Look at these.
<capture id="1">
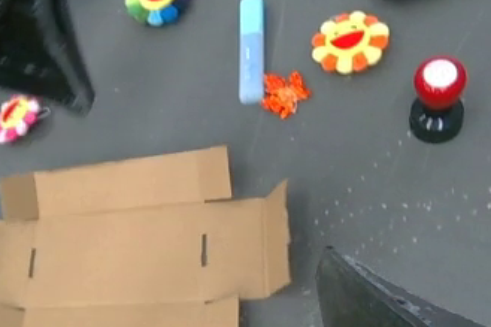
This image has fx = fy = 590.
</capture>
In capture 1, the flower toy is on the right.
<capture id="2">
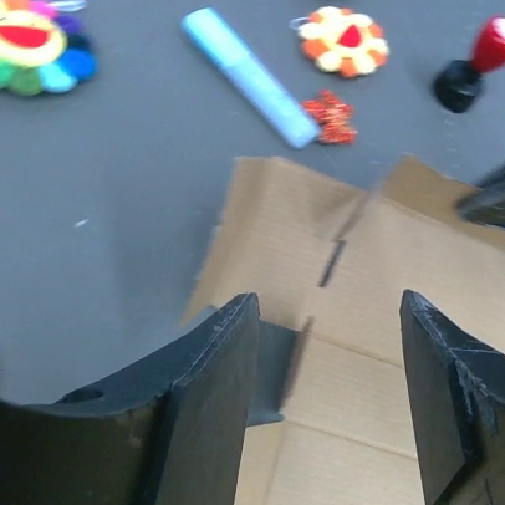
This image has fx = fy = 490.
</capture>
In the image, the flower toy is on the left.
